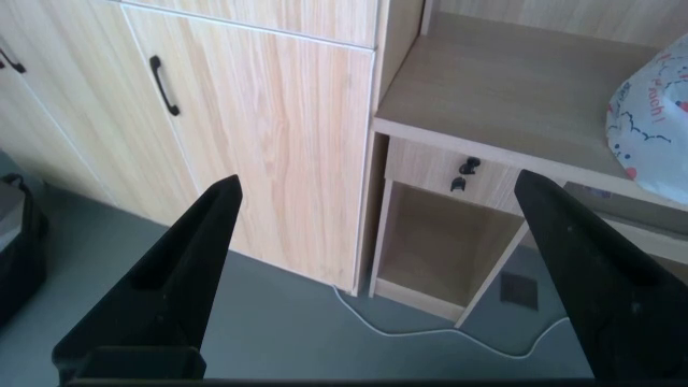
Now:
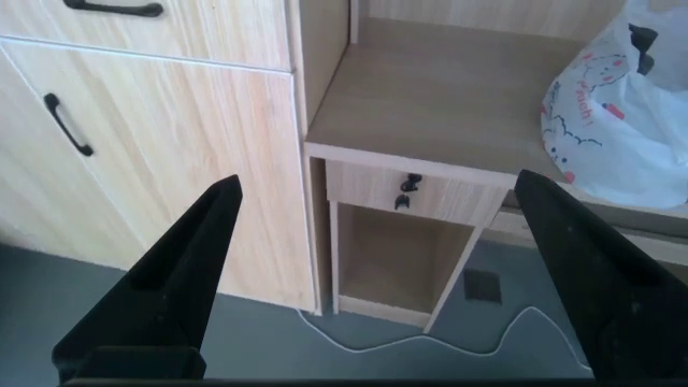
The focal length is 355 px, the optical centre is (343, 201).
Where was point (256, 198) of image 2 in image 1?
[318, 169]
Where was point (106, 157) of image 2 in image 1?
[190, 118]
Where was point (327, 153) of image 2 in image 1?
[393, 130]
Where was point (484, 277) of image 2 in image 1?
[521, 281]
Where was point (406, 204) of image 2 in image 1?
[462, 187]
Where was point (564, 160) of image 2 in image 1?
[628, 156]
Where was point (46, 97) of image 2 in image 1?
[151, 59]
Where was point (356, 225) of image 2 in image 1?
[399, 214]
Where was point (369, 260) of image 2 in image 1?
[409, 249]
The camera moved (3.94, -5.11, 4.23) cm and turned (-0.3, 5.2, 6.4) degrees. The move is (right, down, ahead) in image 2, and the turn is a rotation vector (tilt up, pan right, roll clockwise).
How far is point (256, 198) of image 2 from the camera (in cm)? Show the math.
Match in image 1: (318, 169)
Lens distortion: small
With the camera's turn undone = (318, 169) rotated by (0.3, -5.2, -6.4) degrees = (282, 172)
Disparity in x = 282 - 256 = 26 px
Pixels from centre = 282 - 343 = -61 px
Depth = (focal length × move right - pixels from centre × move ahead) / disparity = (355 × 3.94 - (-61) × 4.23) / 26 = (1398.7 - (-258.03)) / 26 = 1656.73 / 26 = 63.7 cm
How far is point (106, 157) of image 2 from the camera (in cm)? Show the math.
Match in image 1: (190, 118)
Lens distortion: small
With the camera's turn undone = (190, 118) rotated by (0.3, -5.2, -6.4) degrees = (141, 132)
Disparity in x = 141 - 106 = 35 px
Pixels from centre = 141 - 343 = -202 px
Depth = (focal length × move right - pixels from centre × move ahead) / disparity = (355 × 3.94 - (-202) × 4.23) / 35 = (1398.7 - (-854.46)) / 35 = 2253.16 / 35 = 64.4 cm
